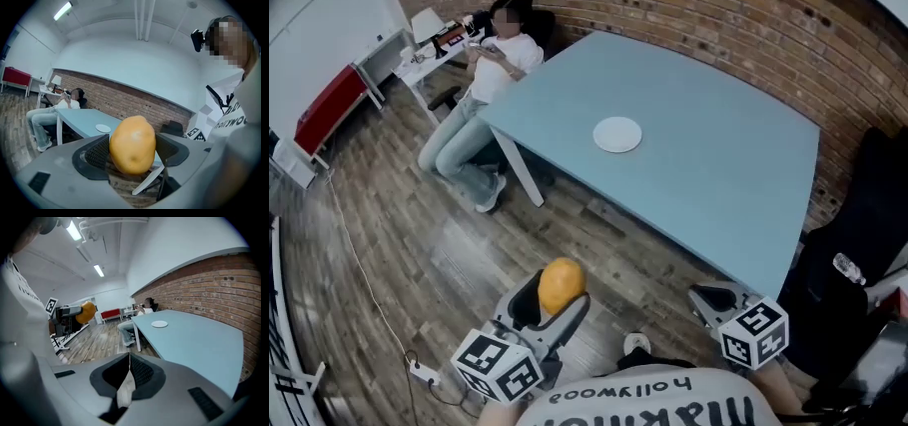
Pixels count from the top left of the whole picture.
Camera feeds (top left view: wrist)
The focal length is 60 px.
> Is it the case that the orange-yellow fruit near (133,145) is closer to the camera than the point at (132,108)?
yes
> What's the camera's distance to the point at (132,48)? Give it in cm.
approximately 116.8 centimetres
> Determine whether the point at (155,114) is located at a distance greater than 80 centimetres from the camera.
yes
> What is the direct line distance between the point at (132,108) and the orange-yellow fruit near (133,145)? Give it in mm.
approximately 1130 millimetres
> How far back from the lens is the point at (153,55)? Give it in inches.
approximately 44.7 inches
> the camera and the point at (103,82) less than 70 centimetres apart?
no
